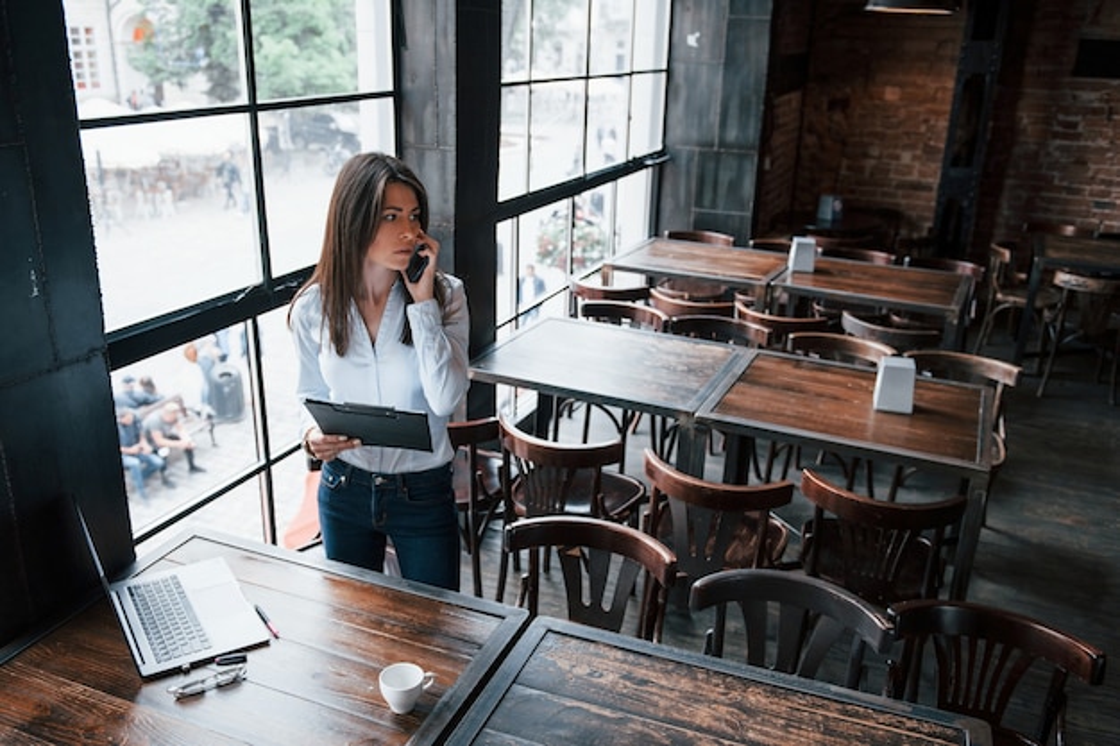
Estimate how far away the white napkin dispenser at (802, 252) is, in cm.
542.2
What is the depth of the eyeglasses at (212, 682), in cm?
188.7
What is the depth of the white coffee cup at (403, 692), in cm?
182.7
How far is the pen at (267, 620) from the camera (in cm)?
209.7
